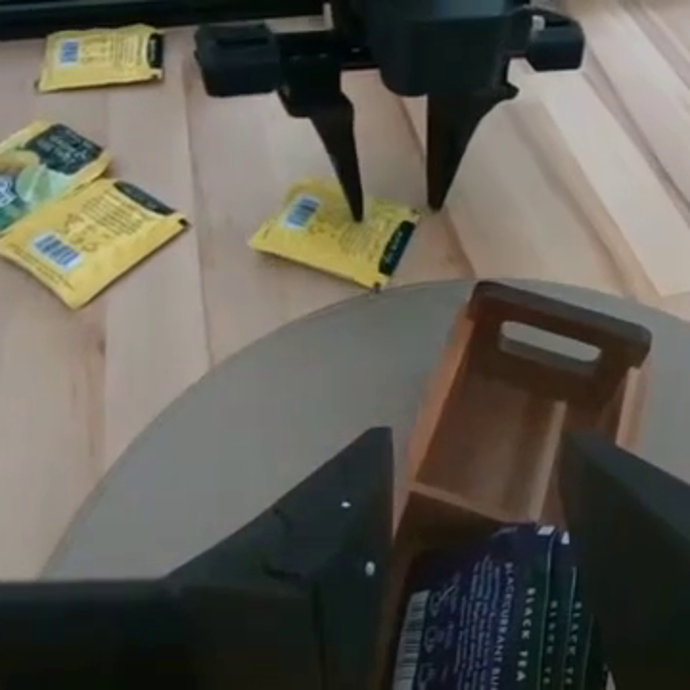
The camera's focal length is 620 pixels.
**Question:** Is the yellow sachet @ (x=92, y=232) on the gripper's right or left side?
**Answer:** Left

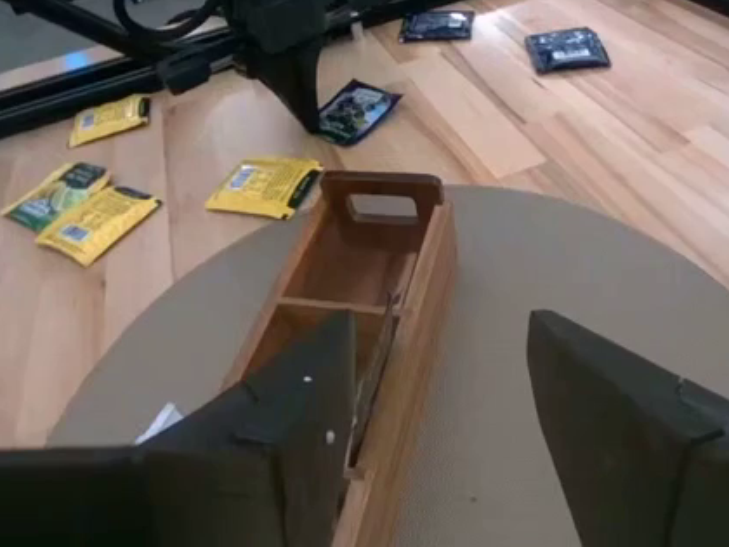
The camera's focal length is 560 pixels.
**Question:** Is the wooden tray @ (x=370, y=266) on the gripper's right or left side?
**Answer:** Left

